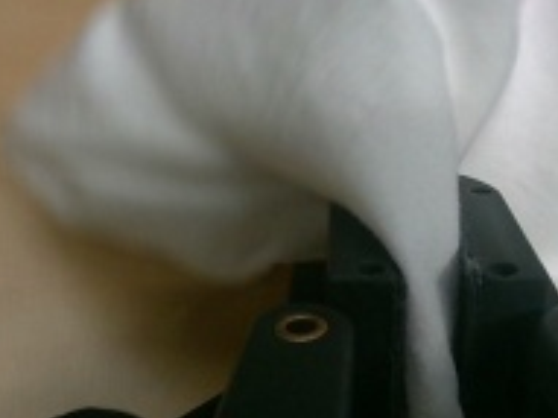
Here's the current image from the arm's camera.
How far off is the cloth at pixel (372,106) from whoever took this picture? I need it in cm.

9.6 cm, roughly.

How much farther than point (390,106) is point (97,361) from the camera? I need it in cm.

By about 4.3 cm.

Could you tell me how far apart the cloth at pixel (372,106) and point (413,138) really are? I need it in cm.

Best guess: 0.8 cm.

